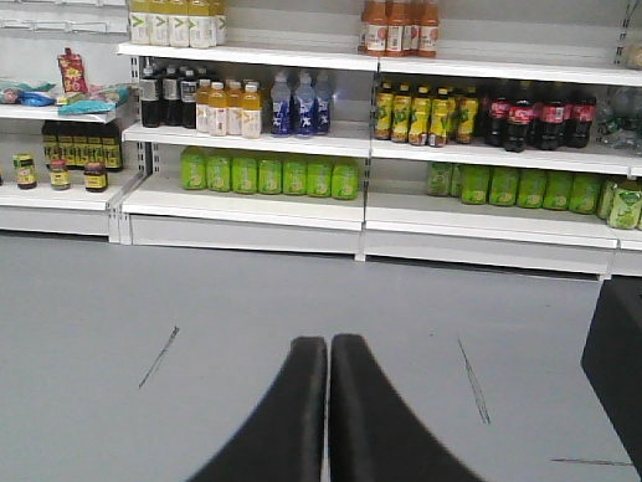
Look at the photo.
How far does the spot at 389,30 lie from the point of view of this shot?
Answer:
6.8 feet
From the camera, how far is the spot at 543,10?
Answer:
7.2 feet
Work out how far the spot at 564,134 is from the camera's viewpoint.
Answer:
7.3 feet
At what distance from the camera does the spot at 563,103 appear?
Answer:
7.1 feet
